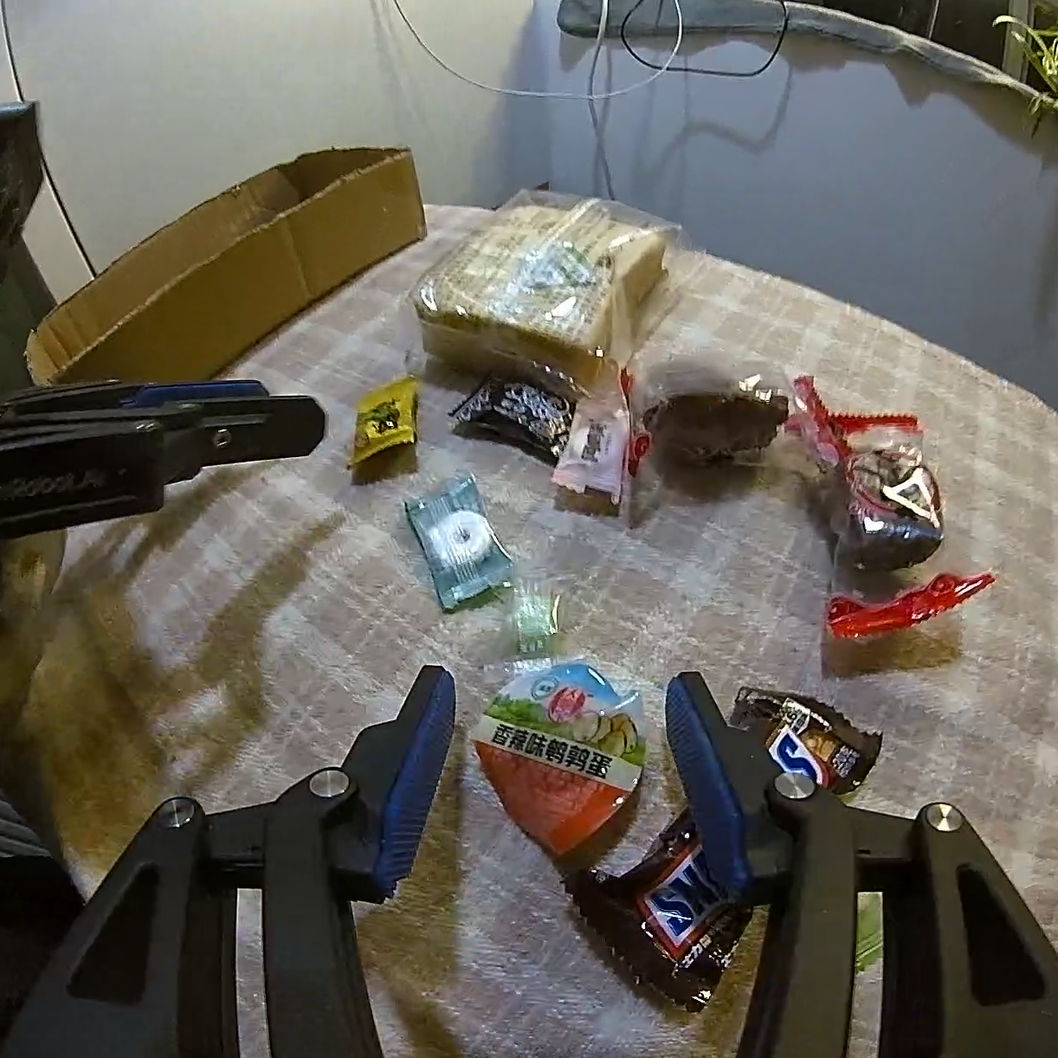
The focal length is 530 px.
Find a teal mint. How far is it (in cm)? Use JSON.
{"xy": [456, 540], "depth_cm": 16.3}
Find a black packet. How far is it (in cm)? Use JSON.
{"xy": [518, 411], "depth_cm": 18.6}
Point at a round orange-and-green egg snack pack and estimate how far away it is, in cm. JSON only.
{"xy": [562, 770], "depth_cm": 11.0}
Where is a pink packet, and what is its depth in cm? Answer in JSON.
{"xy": [595, 447], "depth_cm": 17.7}
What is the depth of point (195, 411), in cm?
10.9
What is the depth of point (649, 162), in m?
0.575
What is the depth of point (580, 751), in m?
0.111
